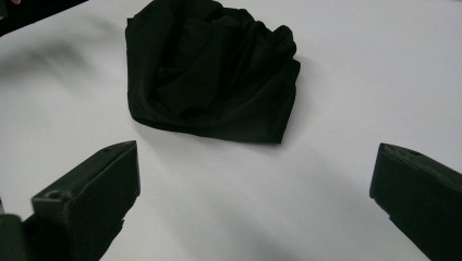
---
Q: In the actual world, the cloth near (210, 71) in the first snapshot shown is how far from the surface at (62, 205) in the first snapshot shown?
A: around 14.2 centimetres
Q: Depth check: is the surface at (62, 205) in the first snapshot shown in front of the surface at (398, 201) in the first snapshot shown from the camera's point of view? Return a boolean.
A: true
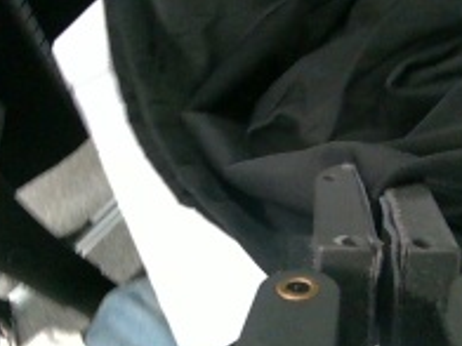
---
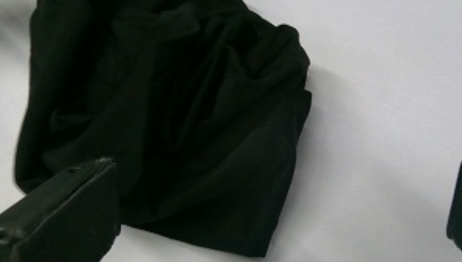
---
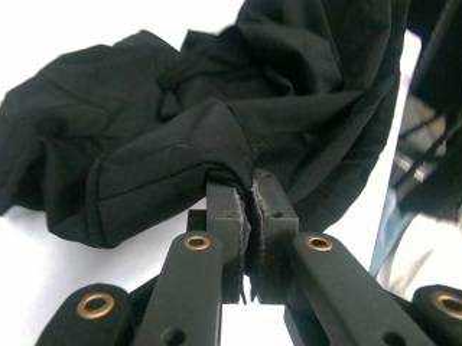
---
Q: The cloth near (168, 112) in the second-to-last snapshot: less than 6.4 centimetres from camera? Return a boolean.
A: false
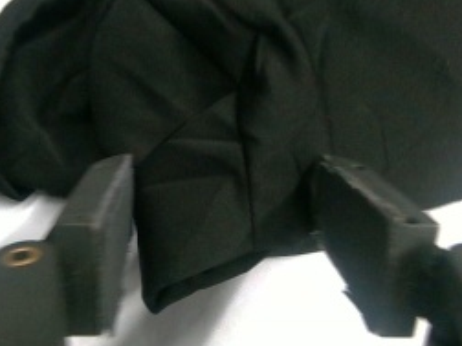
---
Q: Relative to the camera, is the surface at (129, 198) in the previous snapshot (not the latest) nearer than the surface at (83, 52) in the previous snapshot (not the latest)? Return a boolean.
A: true
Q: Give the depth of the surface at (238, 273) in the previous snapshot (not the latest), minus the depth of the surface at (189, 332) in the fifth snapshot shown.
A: -3.7 centimetres
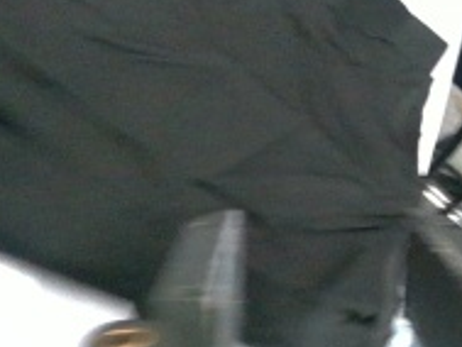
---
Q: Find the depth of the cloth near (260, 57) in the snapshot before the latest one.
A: around 10.4 centimetres
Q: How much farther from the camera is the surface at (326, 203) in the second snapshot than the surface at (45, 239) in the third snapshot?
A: 3.2 centimetres
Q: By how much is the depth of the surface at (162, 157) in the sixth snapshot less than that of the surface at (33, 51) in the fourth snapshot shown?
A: 11.3 centimetres
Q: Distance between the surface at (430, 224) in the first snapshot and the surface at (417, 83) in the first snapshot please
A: around 20.0 centimetres
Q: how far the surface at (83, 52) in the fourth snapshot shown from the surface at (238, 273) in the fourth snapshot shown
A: around 24.6 centimetres
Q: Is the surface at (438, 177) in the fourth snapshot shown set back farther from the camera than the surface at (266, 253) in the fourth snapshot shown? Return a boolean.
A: true
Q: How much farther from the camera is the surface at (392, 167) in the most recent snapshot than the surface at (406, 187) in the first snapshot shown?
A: 11.4 centimetres
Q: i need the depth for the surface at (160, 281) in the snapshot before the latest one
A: around 8.5 centimetres
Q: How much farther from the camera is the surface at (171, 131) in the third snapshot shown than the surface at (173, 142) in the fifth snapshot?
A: 4.9 centimetres
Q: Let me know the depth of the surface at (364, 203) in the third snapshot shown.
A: around 15.8 centimetres
